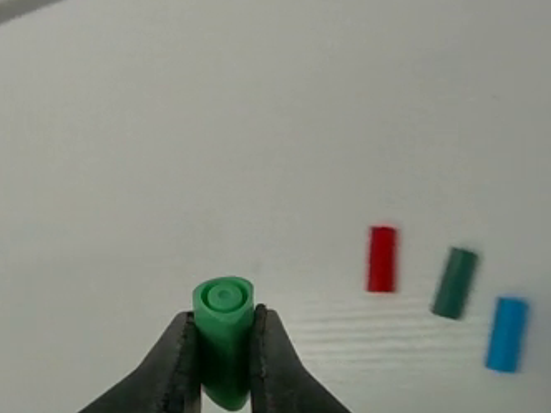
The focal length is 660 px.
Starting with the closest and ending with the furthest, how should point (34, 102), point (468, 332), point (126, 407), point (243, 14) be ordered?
point (126, 407)
point (468, 332)
point (243, 14)
point (34, 102)

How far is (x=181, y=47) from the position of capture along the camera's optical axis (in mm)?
384

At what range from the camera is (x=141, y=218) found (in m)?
0.38

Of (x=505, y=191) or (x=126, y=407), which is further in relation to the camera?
(x=505, y=191)

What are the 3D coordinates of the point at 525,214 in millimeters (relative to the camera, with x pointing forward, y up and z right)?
(274, -4, 103)

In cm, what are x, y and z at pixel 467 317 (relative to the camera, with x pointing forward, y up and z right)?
(27.9, -4.7, 8.1)

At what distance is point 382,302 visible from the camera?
0.30m

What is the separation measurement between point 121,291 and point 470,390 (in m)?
0.20

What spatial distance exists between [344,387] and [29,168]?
263mm

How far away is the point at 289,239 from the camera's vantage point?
0.33 meters

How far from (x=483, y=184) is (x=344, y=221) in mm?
66

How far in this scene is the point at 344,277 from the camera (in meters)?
0.31

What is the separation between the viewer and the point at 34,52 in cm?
45.2

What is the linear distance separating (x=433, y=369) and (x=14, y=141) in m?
0.32

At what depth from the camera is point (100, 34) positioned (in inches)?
16.53

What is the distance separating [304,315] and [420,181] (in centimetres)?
8.4

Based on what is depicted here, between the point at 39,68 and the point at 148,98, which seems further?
the point at 39,68

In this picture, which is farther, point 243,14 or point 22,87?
point 22,87

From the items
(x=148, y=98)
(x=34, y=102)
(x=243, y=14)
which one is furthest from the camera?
(x=34, y=102)

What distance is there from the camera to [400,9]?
0.32 meters

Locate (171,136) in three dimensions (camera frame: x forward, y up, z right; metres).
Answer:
(0.377, 0.040, -0.060)

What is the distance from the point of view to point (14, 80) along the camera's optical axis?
458 mm

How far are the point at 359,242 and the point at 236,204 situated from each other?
0.07 metres
